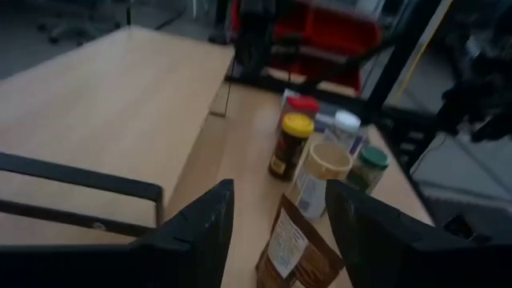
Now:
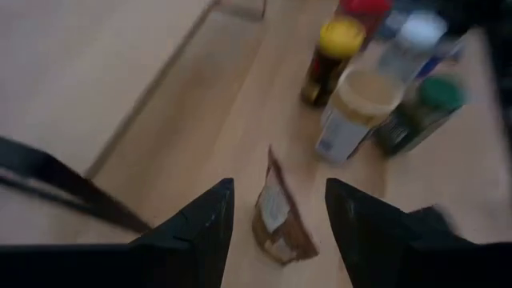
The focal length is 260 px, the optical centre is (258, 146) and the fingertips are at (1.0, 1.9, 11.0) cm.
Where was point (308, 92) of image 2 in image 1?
[275, 167]
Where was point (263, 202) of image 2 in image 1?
[272, 252]
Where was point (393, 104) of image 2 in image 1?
[349, 164]
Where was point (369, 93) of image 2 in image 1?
[331, 158]
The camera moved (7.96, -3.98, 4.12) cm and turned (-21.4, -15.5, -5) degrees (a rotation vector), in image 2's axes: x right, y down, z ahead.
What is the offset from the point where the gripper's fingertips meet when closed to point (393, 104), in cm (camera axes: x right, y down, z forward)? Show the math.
Match in image 1: (349, 164)
Lens distortion: small
With the camera's turn undone = (349, 164) rotated by (21.4, 15.5, 5) degrees = (448, 72)
Shift in x = 448 − 393 = 55 px
Pixels from centre = 448 − 258 = 190 px
Depth = (focal length × move right − pixels from centre × move ahead) / shift = (260 × 7.96 − 190 × 4.12) / 55 = (2069.6 − 782.8) / 55 = 1286.8 / 55 = 23.4 cm
Right of the camera = (x − centre x) × depth / focal length = (393 − 258) × 23.4 / 260 = 12.2 cm
Down from the camera = (y − centre y) × depth / focal length = (104 − 146) × 23.4 / 260 = -3.8 cm
Offset = (right, down, depth) − fingertips = (12.2, -3.8, 23.4) − (1.0, 1.9, 11.0) = (11.2, -5.7, 12.4) cm
Between the fingers? no
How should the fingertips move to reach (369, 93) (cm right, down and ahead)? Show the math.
Match in image 1: (331, 158)
Lens distortion: small
With the camera's turn undone = (331, 158) rotated by (21.4, 15.5, 5) degrees = (426, 63)
Shift in x = 426 − 369 = 57 px
Pixels from centre = 426 − 258 = 168 px
Depth = (focal length × move right − pixels from centre × move ahead) / shift = (260 × 7.96 − 168 × 4.12) / 57 = (2069.6 − 692.16) / 57 = 1377.44 / 57 = 24.2 cm
Right of the camera = (x − centre x) × depth / focal length = (369 − 258) × 24.2 / 260 = 10.3 cm
Down from the camera = (y − centre y) × depth / focal length = (93 − 146) × 24.2 / 260 = -4.9 cm
Offset = (right, down, depth) − fingertips = (10.3, -4.9, 24.2) − (1.0, 1.9, 11.0) = (9.3, -6.8, 13.2) cm
Between the fingers? no
